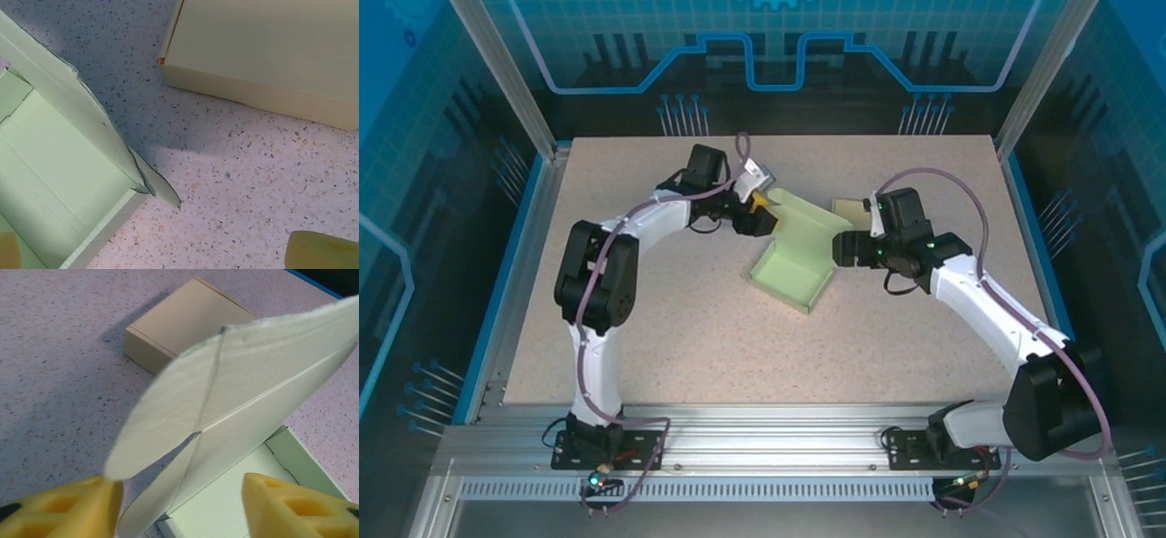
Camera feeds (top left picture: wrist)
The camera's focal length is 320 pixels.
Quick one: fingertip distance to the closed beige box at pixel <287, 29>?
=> ~6.9 inches.
